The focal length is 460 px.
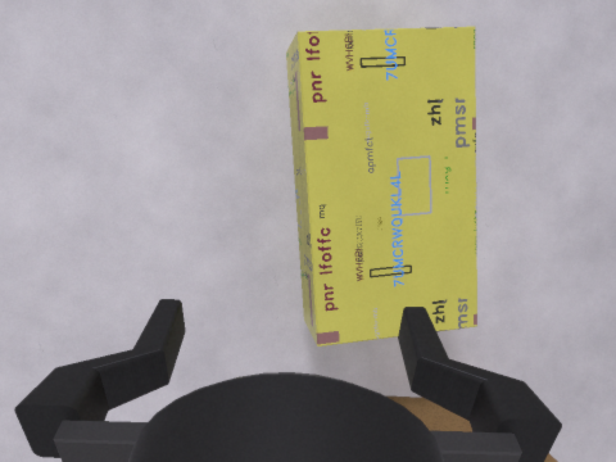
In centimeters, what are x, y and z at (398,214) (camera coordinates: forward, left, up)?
(25.9, -5.1, 0.9)

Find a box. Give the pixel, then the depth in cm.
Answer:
(384, 179), 25.5 cm

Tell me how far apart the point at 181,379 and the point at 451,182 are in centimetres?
20.9

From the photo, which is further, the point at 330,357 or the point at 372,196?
the point at 330,357

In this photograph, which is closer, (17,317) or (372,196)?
(372,196)

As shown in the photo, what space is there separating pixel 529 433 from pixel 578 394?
293 mm

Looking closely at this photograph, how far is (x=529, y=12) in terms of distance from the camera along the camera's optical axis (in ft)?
1.003

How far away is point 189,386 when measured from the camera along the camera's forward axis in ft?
0.989

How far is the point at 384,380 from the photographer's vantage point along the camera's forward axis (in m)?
0.325

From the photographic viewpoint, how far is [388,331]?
268 millimetres

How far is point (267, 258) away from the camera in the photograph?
11.75 inches

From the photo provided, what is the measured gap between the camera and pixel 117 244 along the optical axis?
0.921 ft

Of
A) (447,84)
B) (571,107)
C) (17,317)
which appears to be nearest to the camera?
(447,84)

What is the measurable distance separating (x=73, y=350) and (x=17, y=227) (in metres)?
0.083

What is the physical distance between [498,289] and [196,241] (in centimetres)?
21.2

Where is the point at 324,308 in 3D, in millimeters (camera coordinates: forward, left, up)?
(259, -9, -44)

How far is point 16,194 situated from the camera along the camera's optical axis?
0.267m

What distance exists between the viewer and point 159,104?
10.78 inches
